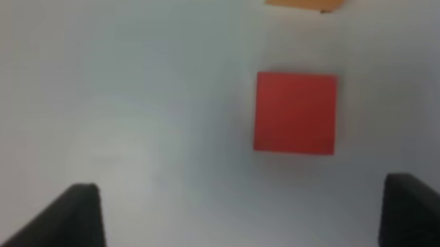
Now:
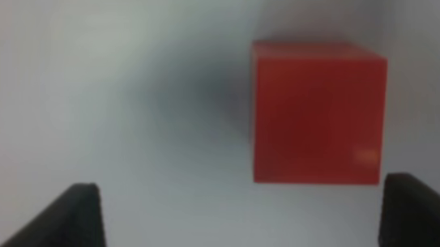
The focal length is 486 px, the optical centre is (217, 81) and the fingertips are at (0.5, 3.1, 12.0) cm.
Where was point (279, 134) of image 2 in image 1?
[270, 119]
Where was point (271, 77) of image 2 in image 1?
[266, 85]
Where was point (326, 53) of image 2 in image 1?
[300, 77]
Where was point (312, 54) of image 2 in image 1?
[291, 75]
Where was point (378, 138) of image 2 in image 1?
[332, 125]
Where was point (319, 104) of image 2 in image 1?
[295, 102]
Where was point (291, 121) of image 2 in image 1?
[277, 111]
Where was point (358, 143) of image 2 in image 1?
[319, 127]
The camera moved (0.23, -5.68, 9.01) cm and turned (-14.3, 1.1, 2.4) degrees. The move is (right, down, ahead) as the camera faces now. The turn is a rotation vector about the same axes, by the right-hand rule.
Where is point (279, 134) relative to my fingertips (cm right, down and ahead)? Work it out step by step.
Same point in image 1: (270, 119)
Lens distortion: small
Corrected for the turn = (270, 119) rotated by (14.3, -1.1, -2.4) degrees = (260, -5)
Shift in y = -5 - 134 = -139 px
Pixels from centre = -5 - 81 = -86 px
Depth = (focal length * move down - pixels from centre * move ahead) / shift = (486 * (-5.68) - (-86) * 9.01) / (-139) = (-2760.48 - (-774.86)) / (-139) = -1985.62 / (-139) = 14.3 cm
Right of the camera = (x - centre x) * depth / focal length = (279 - 217) * 14.3 / 486 = 1.8 cm
Down from the camera = (y - centre y) * depth / focal length = (134 - 81) * 14.3 / 486 = 1.6 cm
Offset = (right, down, depth) - fingertips = (1.8, 1.6, 14.3) - (0.5, 3.1, 12.0) = (1.3, -1.5, 2.3) cm
Would the fingertips close on that exact spot? no
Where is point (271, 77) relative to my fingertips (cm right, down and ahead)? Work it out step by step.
Same point in image 1: (266, 85)
Lens distortion: small
Corrected for the turn = (266, 85) rotated by (14.3, -1.1, -2.4) degrees = (255, -40)
Shift in y = -40 - 77 = -117 px
Pixels from centre = -40 - 81 = -121 px
Depth = (focal length * move down - pixels from centre * move ahead) / shift = (486 * (-5.68) - (-121) * 9.01) / (-117) = (-2760.48 - (-1090.21)) / (-117) = -1670.27 / (-117) = 14.3 cm
Right of the camera = (x - centre x) * depth / focal length = (271 - 217) * 14.3 / 486 = 1.6 cm
Down from the camera = (y - centre y) * depth / focal length = (77 - 81) * 14.3 / 486 = -0.1 cm
Offset = (right, down, depth) - fingertips = (1.6, -0.1, 14.3) - (0.5, 3.1, 12.0) = (1.1, -3.2, 2.3) cm
Would the fingertips close on that exact spot? no
